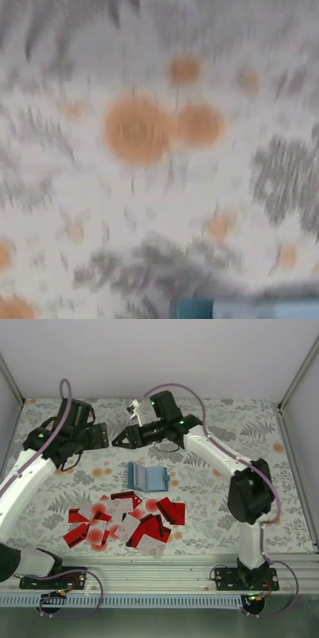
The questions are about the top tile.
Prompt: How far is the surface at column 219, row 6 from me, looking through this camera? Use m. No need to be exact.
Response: 0.46 m.

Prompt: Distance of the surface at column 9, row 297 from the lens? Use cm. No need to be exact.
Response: 35 cm.

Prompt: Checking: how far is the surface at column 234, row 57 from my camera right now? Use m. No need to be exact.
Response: 0.45 m.

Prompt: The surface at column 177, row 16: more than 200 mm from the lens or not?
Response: Yes.

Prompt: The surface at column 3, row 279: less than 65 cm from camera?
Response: Yes.

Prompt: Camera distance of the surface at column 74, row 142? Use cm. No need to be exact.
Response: 39 cm.

